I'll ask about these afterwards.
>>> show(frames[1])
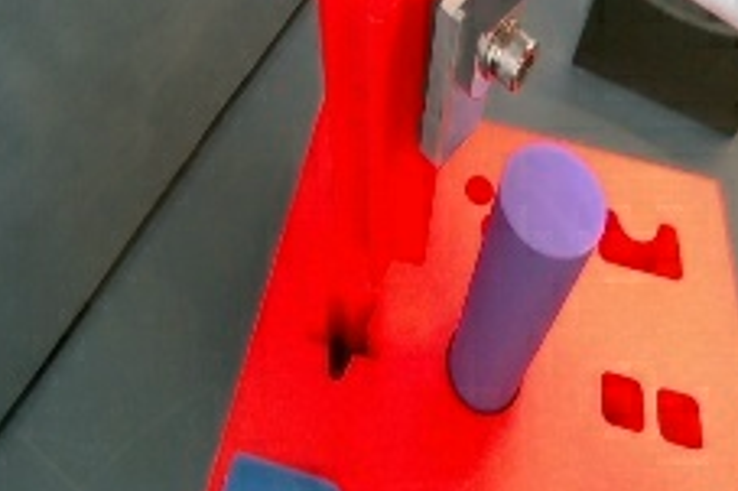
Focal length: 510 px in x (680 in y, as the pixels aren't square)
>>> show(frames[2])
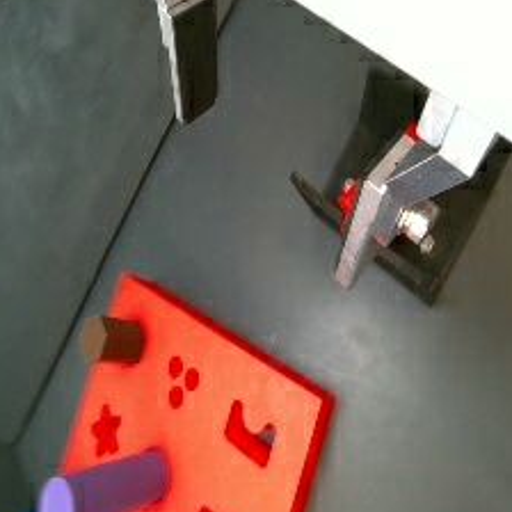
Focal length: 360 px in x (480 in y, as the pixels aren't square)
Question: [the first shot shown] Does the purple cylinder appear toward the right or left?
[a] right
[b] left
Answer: a

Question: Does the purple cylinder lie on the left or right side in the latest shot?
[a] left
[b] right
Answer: a

